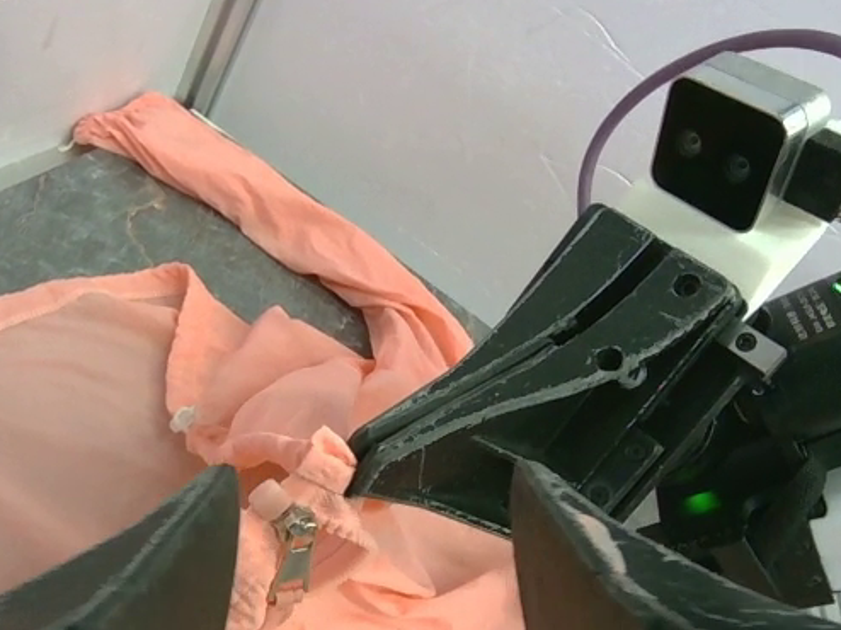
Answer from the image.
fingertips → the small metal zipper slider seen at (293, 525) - 0.041 m
